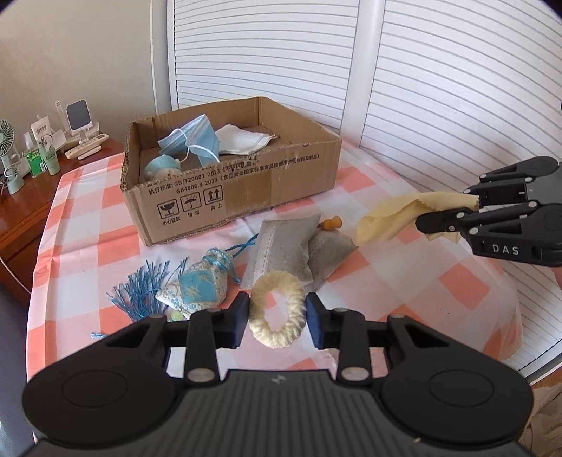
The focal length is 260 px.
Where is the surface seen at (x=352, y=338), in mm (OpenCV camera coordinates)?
(25, 34, 80)

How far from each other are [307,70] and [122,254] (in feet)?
1.774

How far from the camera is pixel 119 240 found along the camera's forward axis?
0.265 metres

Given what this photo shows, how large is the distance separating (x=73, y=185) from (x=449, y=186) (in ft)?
2.266

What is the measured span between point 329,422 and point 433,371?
3.3 centimetres

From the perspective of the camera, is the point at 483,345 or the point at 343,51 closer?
the point at 483,345

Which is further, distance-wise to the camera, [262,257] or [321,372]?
[262,257]

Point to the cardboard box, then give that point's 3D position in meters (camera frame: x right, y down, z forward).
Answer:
(246,190), at (-0.034, -0.049, 0.277)

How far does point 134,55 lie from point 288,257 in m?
0.978

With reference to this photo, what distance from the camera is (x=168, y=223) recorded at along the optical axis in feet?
0.831

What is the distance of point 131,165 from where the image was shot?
27.4 cm

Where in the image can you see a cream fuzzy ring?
(277, 309)

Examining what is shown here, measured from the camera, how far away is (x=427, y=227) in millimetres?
194

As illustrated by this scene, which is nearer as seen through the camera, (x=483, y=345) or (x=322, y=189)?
(x=483, y=345)

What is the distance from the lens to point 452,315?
0.210 metres

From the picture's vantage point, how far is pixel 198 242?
0.274m

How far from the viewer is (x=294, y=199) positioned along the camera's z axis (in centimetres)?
32.2

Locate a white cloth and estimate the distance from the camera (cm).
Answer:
[241, 139], 40.5 cm

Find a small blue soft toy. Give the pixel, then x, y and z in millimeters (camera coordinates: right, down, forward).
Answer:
[163, 166], at (-130, -80, 273)

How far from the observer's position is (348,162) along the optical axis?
412mm

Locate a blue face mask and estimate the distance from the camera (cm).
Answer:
[193,139], 32.8 cm

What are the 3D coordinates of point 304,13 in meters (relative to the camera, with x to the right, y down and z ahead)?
(0.059, -0.500, 0.428)

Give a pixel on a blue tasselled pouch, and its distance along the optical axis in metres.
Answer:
(196, 284), 0.204 metres
